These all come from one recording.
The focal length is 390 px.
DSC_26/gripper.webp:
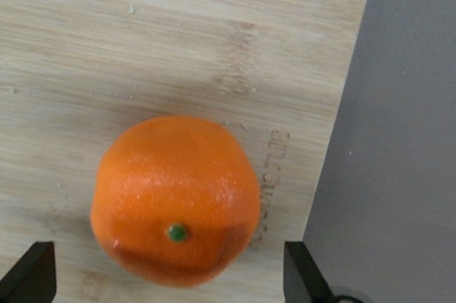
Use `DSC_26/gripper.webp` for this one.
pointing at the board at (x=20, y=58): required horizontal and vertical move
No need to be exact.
3 inches to the left and 3 inches up should do it.
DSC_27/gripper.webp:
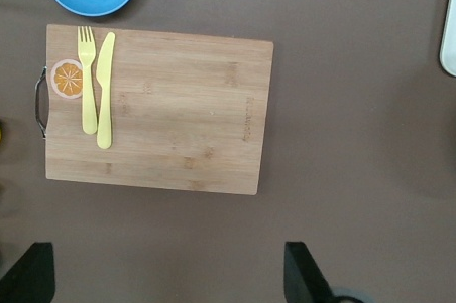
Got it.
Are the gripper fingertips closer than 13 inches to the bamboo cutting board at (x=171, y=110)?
no
